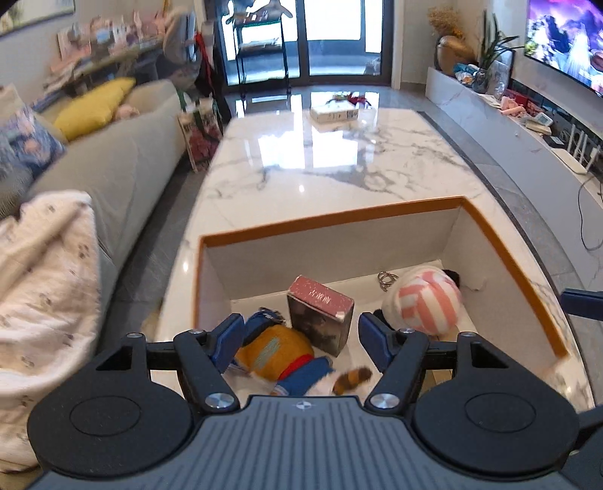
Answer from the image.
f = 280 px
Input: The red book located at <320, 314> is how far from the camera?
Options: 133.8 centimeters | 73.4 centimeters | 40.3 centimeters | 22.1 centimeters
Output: 22.1 centimeters
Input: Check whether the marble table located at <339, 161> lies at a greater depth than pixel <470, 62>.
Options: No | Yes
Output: No
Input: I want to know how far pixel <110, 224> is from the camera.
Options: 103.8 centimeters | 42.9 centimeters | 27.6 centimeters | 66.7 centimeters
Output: 66.7 centimeters
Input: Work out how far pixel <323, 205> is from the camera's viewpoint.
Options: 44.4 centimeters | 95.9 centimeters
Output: 44.4 centimeters
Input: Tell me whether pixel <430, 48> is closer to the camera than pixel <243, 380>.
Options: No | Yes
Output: No
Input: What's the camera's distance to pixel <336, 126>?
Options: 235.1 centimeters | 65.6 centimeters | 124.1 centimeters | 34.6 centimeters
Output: 65.6 centimeters
